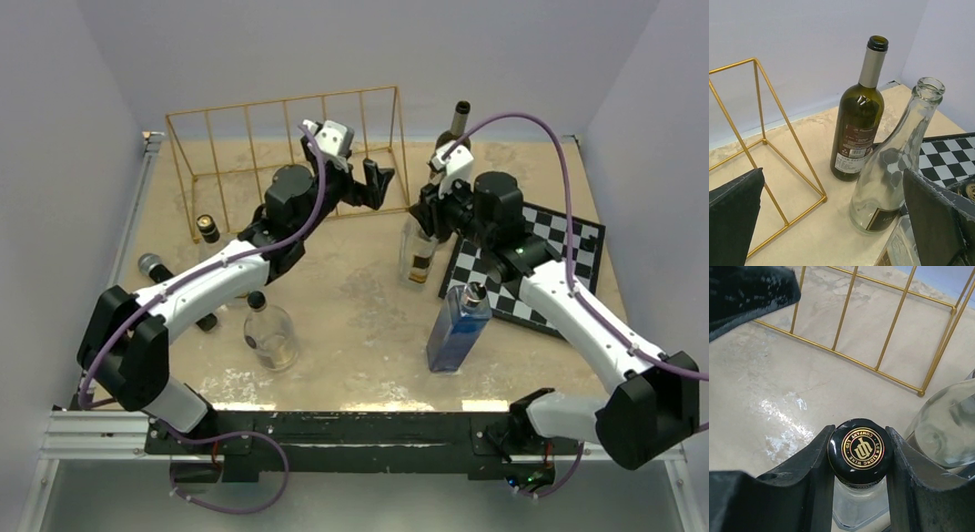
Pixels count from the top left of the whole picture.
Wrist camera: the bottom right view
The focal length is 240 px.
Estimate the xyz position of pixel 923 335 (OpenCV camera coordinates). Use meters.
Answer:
(0.154, -0.120, 0.445)

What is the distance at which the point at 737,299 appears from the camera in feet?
0.311

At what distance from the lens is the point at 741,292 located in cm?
9.3

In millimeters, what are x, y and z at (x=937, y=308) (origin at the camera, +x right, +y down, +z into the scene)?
(190, -181, 466)

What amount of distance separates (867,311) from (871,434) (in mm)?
412

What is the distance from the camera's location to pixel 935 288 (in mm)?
485

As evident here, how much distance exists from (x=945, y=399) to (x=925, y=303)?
33.3cm

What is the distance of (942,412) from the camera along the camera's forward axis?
21.4 cm

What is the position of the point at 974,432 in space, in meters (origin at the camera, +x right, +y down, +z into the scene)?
(0.112, 0.028, 0.193)

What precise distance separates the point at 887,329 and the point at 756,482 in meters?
0.452

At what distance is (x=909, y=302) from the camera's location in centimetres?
47.5

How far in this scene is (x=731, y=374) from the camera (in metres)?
0.444

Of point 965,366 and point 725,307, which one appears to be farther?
point 965,366

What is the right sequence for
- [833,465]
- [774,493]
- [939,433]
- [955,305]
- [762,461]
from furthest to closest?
[955,305] > [762,461] > [939,433] > [833,465] > [774,493]

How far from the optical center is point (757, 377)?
437 mm

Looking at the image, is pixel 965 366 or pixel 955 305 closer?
pixel 965 366

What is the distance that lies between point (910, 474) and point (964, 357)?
16.16 inches

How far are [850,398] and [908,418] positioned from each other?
102mm

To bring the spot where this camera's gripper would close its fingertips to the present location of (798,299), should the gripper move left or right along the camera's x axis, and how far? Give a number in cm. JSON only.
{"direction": "left", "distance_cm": 3.0}

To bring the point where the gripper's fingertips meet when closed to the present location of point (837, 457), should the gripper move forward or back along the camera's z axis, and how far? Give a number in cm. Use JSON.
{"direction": "back", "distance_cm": 5.0}

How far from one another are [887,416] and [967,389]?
0.215 meters

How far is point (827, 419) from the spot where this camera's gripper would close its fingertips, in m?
0.254

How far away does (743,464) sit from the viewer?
38.4 cm

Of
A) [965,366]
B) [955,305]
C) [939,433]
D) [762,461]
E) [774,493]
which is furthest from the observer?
[955,305]

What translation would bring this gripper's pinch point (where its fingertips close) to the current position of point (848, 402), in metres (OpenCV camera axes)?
(0.000, -0.022, 0.260)

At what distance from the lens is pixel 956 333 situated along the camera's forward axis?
1.449 feet
